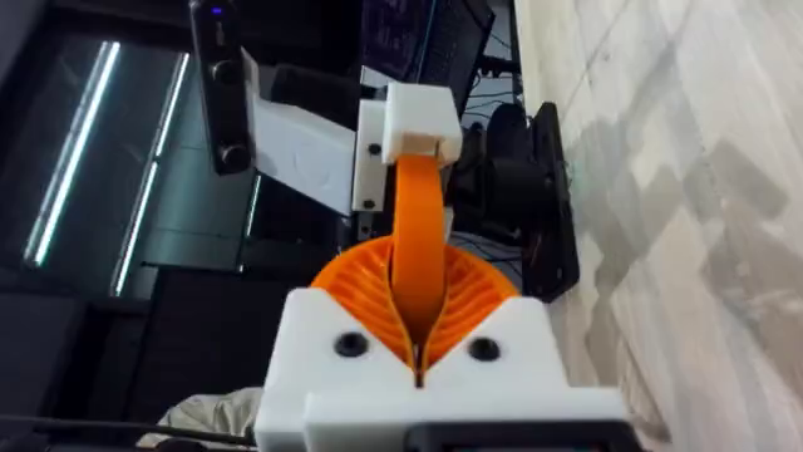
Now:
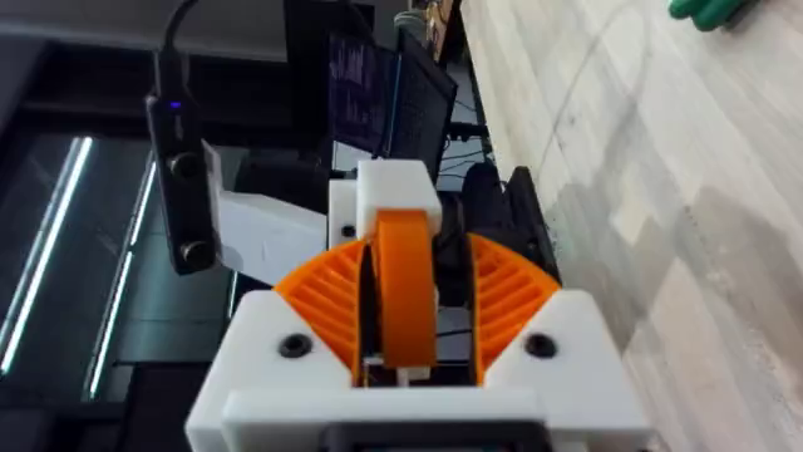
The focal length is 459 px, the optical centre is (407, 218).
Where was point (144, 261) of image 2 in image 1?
[169, 172]
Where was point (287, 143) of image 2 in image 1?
[314, 66]
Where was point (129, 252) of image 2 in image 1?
[154, 163]
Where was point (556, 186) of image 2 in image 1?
[580, 124]
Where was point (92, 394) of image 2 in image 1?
[118, 292]
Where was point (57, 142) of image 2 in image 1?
[86, 45]
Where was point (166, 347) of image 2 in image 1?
[188, 254]
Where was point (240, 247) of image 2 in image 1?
[273, 155]
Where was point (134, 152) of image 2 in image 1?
[161, 62]
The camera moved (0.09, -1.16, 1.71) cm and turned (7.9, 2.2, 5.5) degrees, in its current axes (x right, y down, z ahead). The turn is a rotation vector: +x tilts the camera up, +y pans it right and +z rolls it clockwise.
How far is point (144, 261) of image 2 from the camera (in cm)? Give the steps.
Same point in image 1: (169, 172)
Lens distortion: small
With the camera's turn undone = (169, 172) rotated by (-7.9, -2.2, -5.5) degrees = (146, 259)
Disparity in x = 146 - 144 = 2 px, too small to triangulate
Estimated depth ≈ 329.7 cm
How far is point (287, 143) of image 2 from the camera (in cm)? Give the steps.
Same point in image 1: (314, 66)
Lens distortion: small
With the camera's turn undone = (314, 66) rotated by (-7.9, -2.2, -5.5) degrees = (288, 143)
Disparity in x = 288 - 287 = 1 px, too small to triangulate
Estimated depth ≈ 321.5 cm
